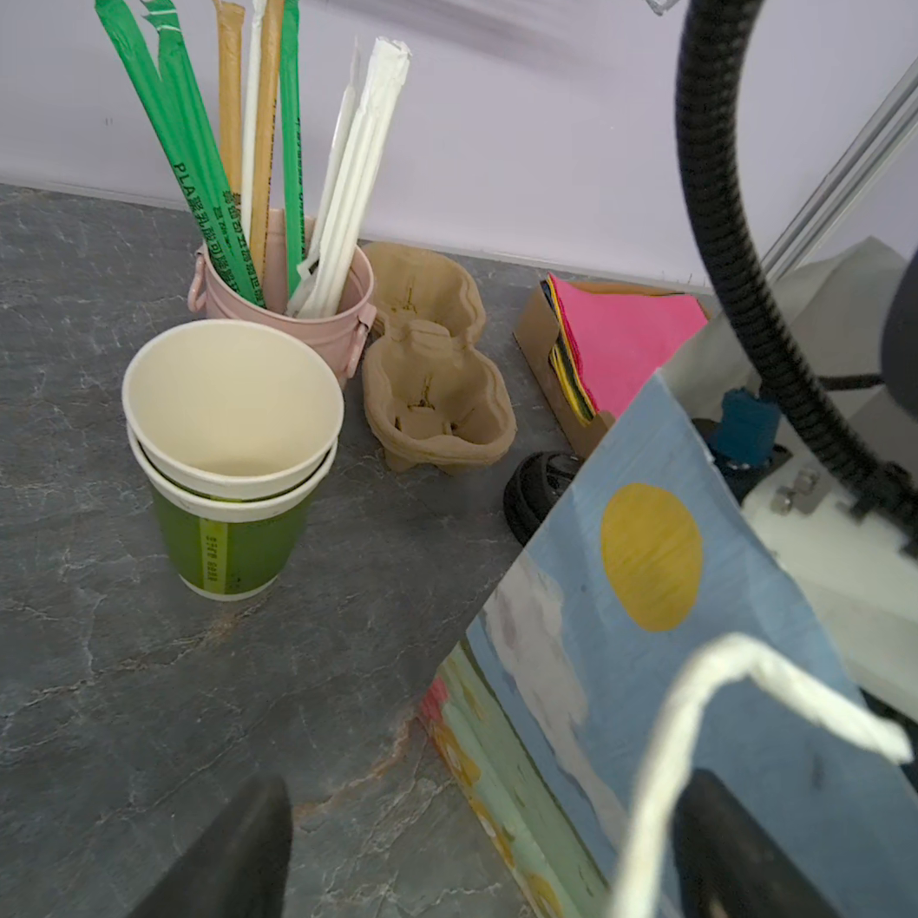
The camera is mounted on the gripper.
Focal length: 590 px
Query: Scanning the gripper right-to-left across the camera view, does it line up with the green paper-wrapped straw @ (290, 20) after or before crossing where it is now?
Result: After
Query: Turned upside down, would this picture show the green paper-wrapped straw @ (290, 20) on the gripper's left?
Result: No
